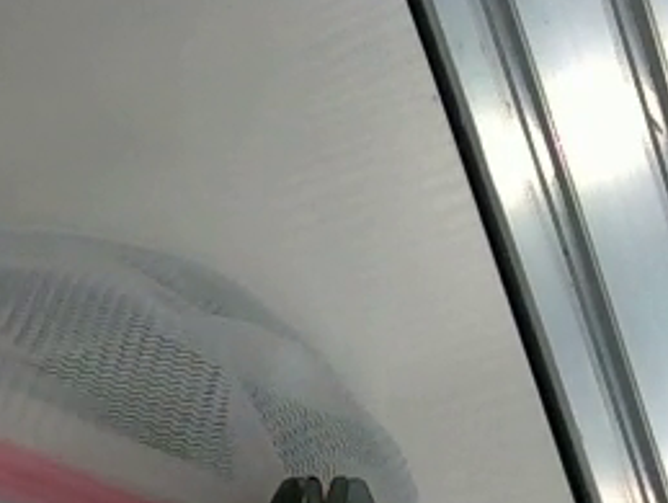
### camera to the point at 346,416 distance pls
Somewhere near 10.2 in.

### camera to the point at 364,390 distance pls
Somewhere near 10.4 in.

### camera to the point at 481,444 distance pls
Somewhere near 10.5 in.

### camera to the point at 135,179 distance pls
Somewhere near 10.1 in.

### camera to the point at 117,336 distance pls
Somewhere near 10.0 in.

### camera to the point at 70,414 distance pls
Somewhere near 9.3 in.

